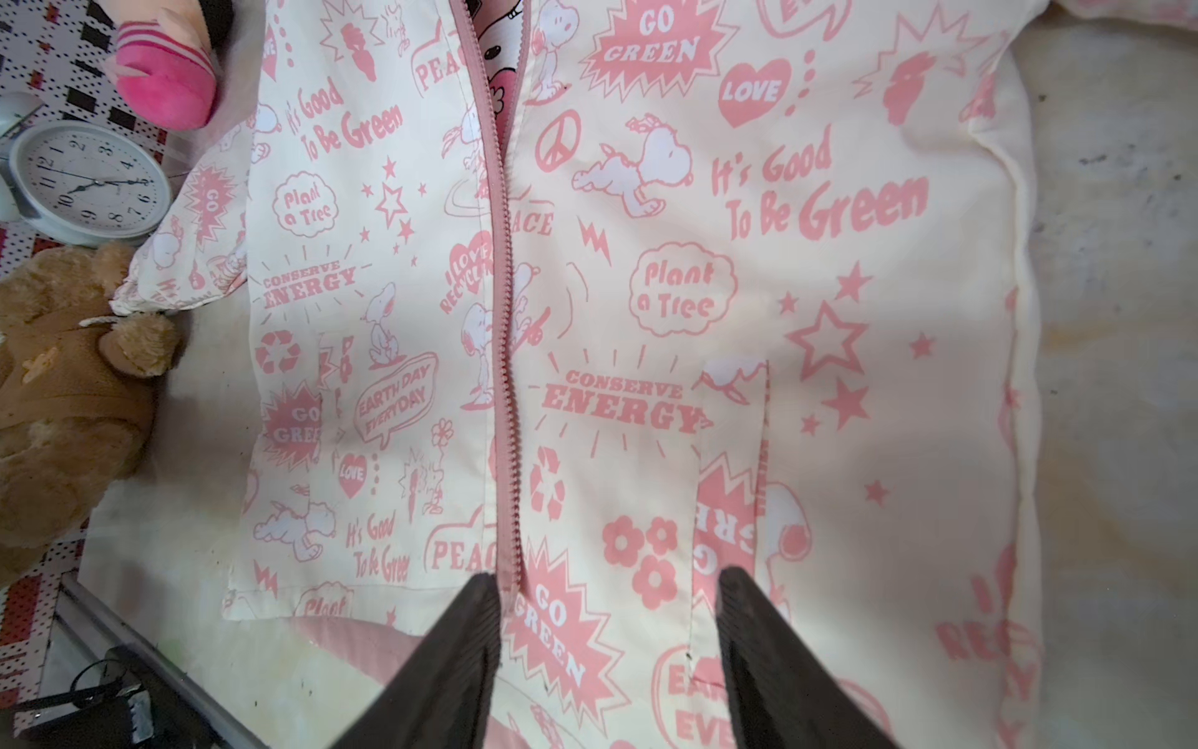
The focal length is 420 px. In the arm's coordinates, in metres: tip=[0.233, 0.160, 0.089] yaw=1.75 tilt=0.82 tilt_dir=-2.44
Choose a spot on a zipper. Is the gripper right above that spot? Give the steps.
Zipper: at (509, 555)
Going straight down, the gripper lands at: (695, 555)
Error right in the picture ≈ -0.087 m
Error up in the picture ≈ -0.007 m
Picture right, in the arm's axes = (cos(yaw), sin(yaw)) = (cos(1.75), sin(1.75)) = (-0.178, 0.984)
Picture up, in the arm's axes = (-sin(yaw), cos(yaw)) = (-0.984, -0.178)
Move = error right × picture right + error up × picture up = -0.087 × (-0.178, 0.984) + (-0.007) × (-0.984, -0.178) = (0.022, -0.084) m
Target = tip + move = (0.233, 0.160) + (0.022, -0.084) = (0.255, 0.076) m
Length of the move = √(0.022² + (-0.084)²) = 0.087 m
Lined up (within 0.02 m)? 0.087 ≥ 0.02, so no
